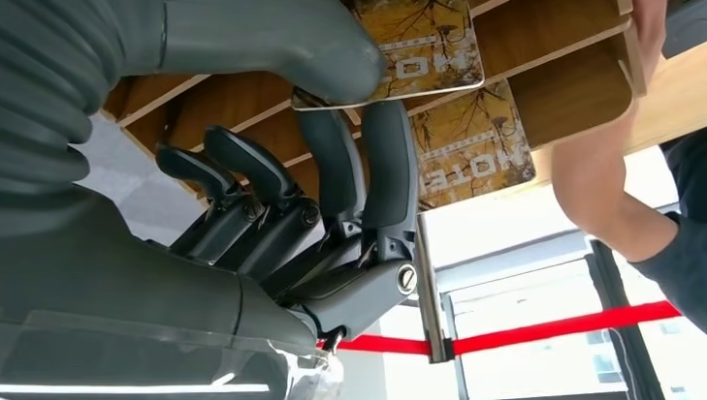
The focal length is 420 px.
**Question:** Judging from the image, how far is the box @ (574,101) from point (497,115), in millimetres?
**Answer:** roughly 26 mm

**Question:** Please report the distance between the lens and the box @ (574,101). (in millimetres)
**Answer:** roughly 146 mm

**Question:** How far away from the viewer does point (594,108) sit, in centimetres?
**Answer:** roughly 14.2 cm

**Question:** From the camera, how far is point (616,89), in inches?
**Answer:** roughly 5.5 in

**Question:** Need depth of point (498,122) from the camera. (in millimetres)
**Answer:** roughly 155 mm

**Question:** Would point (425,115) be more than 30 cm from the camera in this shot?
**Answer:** no

